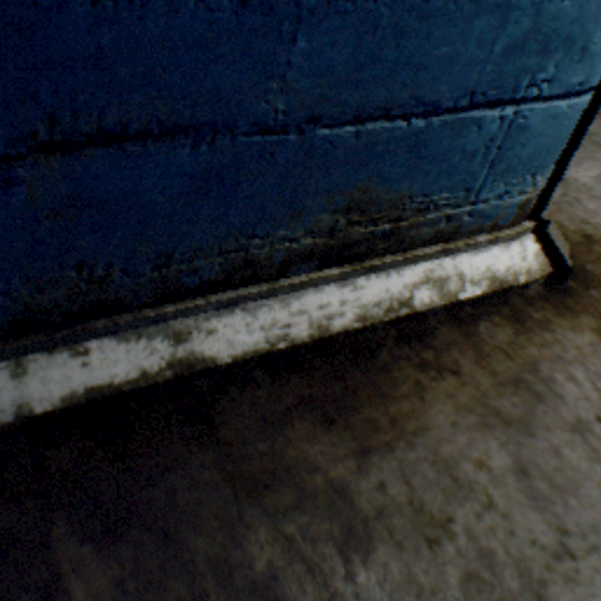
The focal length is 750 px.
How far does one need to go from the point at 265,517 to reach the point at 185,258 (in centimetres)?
54

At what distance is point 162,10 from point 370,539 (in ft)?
3.60

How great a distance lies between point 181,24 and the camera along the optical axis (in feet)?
3.89

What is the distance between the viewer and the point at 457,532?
1699 millimetres

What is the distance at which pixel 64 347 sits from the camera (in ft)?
5.12

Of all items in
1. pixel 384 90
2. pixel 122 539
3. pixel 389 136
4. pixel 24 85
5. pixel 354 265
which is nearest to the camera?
pixel 24 85

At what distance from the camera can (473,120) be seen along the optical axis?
5.99ft

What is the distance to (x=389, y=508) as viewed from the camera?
1689 mm

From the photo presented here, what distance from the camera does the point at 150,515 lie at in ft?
4.96

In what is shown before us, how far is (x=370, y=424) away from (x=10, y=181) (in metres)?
1.01

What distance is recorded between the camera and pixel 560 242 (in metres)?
2.45

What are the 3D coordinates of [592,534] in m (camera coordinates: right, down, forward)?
(0.59, 0.46, 1.80)

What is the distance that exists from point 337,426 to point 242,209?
55cm

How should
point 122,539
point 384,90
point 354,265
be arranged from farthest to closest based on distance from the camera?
1. point 354,265
2. point 384,90
3. point 122,539

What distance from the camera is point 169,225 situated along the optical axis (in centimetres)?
151

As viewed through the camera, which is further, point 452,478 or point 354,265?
point 354,265

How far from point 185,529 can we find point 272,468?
0.78ft

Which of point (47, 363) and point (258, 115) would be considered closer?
point (258, 115)

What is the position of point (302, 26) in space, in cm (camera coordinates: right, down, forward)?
(0, -51, 134)

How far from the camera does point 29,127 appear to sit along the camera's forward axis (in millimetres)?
1163

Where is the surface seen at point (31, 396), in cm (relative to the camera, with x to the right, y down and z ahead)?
(-56, 19, 153)

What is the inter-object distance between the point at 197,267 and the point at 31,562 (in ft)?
2.14

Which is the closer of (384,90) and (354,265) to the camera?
(384,90)
